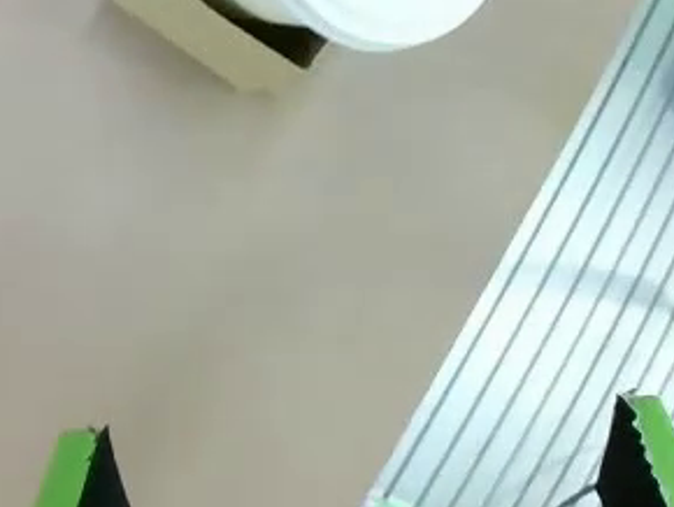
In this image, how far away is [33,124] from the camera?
377mm

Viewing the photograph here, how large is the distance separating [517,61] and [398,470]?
330 mm

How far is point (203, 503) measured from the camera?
1.402ft

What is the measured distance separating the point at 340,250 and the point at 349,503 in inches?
5.68

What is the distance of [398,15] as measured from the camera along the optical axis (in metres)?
0.249

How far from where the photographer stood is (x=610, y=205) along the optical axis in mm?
696

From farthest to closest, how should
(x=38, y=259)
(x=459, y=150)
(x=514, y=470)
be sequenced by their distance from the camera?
(x=514, y=470)
(x=459, y=150)
(x=38, y=259)

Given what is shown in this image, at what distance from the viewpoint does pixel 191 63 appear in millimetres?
403

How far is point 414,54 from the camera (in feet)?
1.477

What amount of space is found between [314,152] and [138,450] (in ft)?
0.582

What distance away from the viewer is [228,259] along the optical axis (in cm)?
42.1

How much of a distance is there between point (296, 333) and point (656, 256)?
0.422m

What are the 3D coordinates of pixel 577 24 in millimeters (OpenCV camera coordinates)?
(149, -140, 492)

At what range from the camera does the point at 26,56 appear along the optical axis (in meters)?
0.372

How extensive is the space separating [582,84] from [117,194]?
286 millimetres

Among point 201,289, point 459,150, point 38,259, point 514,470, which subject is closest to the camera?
point 38,259

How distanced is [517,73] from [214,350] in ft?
0.768

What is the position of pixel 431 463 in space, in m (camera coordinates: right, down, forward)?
(0.075, 0.167, 0.651)

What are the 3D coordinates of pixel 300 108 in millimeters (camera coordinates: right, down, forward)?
(-18, -74, 428)

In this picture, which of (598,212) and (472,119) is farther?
(598,212)

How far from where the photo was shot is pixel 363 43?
10.10 inches

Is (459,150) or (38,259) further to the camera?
(459,150)

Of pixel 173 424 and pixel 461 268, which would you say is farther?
pixel 461 268
